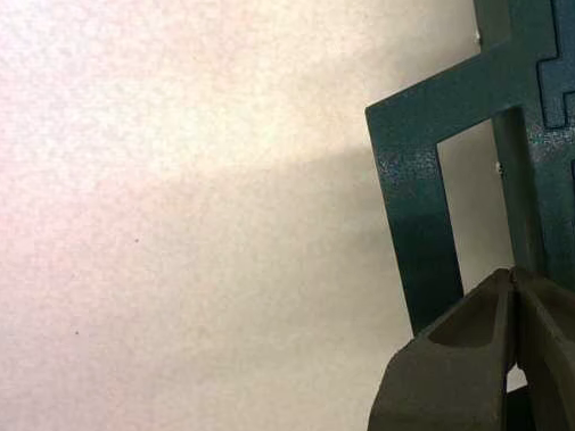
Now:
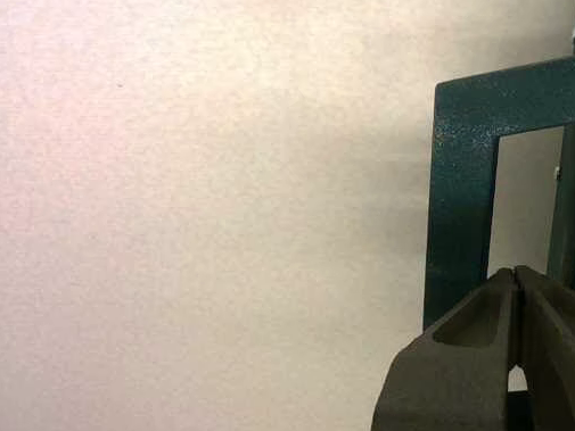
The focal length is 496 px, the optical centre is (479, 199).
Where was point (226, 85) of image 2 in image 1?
out of view
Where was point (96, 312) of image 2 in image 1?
out of view
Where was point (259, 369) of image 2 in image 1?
out of view
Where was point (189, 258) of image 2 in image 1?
out of view
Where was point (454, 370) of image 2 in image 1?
on the gripper
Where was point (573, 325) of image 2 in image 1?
on the gripper
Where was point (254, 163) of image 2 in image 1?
out of view
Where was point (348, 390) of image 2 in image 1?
out of view
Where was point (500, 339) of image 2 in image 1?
on the gripper
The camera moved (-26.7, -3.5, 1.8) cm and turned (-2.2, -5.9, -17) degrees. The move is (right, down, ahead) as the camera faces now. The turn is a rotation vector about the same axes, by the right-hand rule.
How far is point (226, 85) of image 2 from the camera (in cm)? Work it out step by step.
Match in image 1: out of view, so can't triangulate
Depth by eye ≈ 19.5 cm
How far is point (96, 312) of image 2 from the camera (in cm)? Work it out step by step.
Match in image 1: out of view, so can't triangulate
Depth by eye ≈ 23.4 cm
